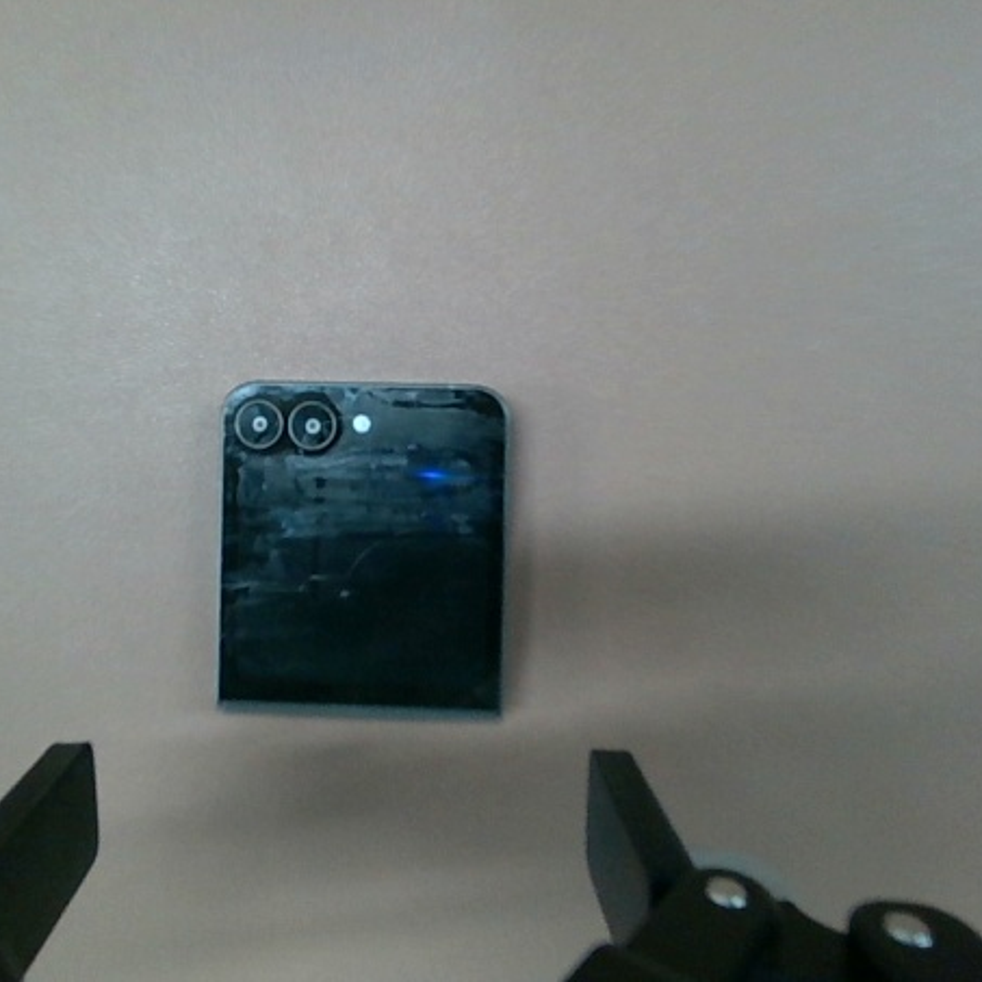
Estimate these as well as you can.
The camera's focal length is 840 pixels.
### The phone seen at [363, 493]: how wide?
2.7 inches wide.

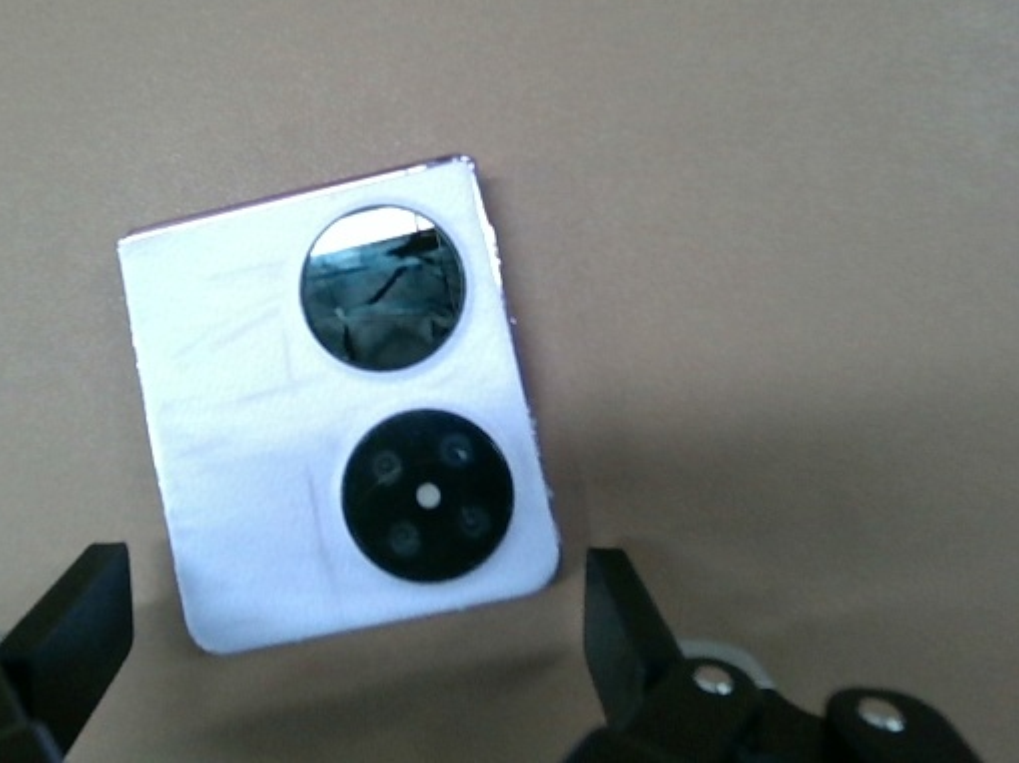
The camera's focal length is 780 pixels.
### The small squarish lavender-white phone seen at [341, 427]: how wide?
2.8 inches wide.

